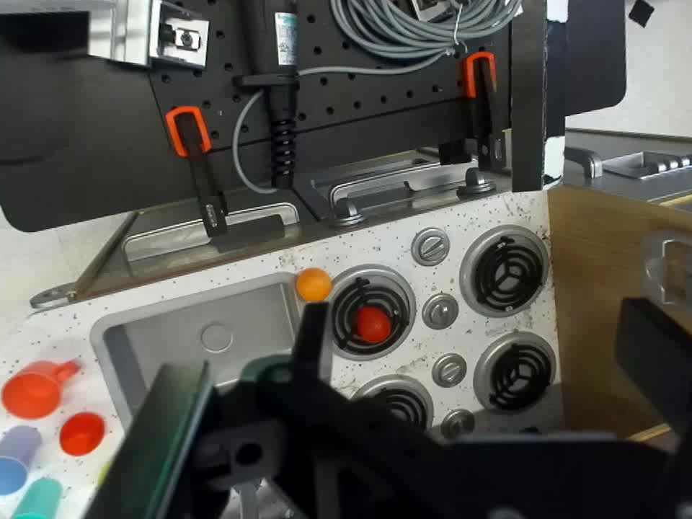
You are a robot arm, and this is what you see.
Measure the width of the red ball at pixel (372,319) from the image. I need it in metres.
0.04 metres
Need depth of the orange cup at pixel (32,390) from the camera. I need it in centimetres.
56 centimetres
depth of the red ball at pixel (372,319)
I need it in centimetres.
66 centimetres
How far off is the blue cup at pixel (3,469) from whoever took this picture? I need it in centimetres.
55 centimetres
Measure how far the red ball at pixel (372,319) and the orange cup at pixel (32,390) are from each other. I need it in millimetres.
377 millimetres
